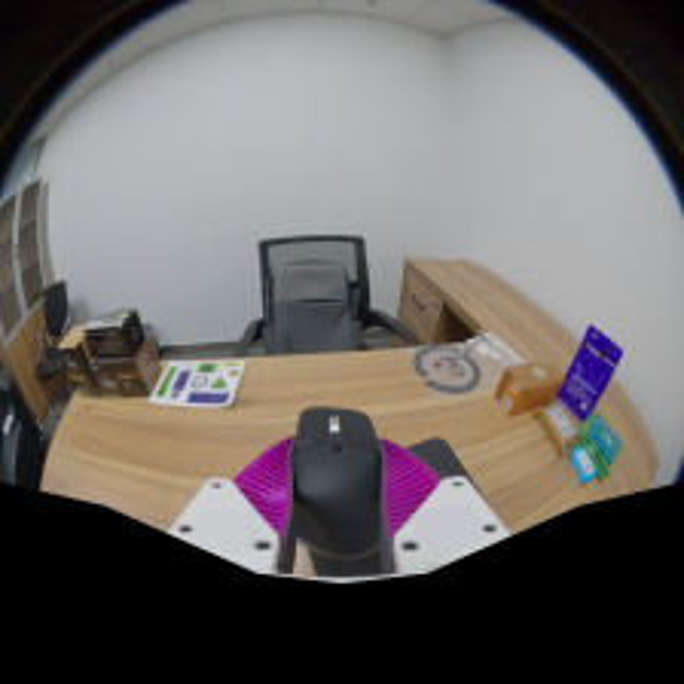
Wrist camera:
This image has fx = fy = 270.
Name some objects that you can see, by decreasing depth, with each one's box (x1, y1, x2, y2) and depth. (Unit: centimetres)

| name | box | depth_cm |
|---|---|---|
| wooden cabinet | [397, 260, 479, 345] | 112.8 |
| black office chair | [235, 235, 418, 357] | 92.0 |
| sticker sheet | [150, 360, 247, 409] | 48.2 |
| small brown box | [495, 360, 565, 415] | 40.5 |
| brown cardboard box | [92, 339, 159, 397] | 40.3 |

